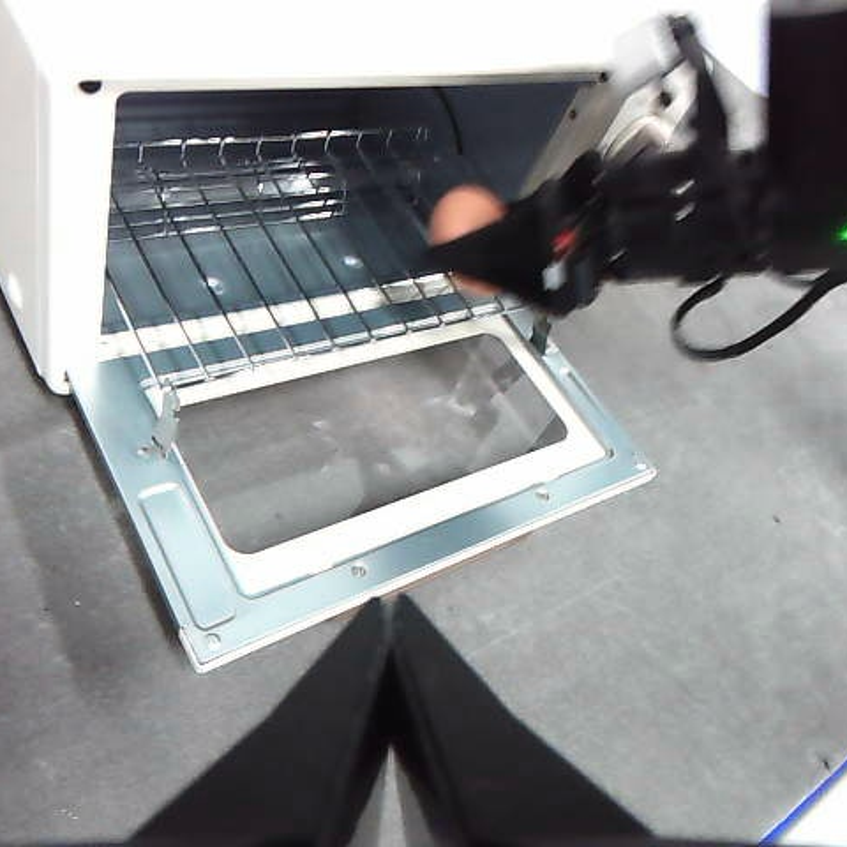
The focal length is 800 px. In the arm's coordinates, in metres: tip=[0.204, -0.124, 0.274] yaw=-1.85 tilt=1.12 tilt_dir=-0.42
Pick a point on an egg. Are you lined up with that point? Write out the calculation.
Egg: at (466, 210)
Spot straight below the gripper: below the picture
Offset right in the picture ≈ 0.071 m
Offset up in the picture ≈ 0.310 m
Picture right, in the arm's axes = (cos(yaw), sin(yaw)) = (cos(-1.85), sin(-1.85)) = (-0.276, -0.961)
Picture up, in the arm's axes = (-sin(yaw), cos(yaw)) = (0.961, -0.276)
Move = offset right * picture right + offset up * picture up = 0.071 * (-0.276, -0.961) + 0.310 * (0.961, -0.276) = (0.278, -0.154) m
Target = tip + move = (0.204, -0.124) + (0.278, -0.154) = (0.482, -0.278) m
Length of the move = sqrt(0.278^2 + (-0.154)^2) = 0.318 m
Lined up (within 0.02 m)? 0.318 >= 0.02, so no
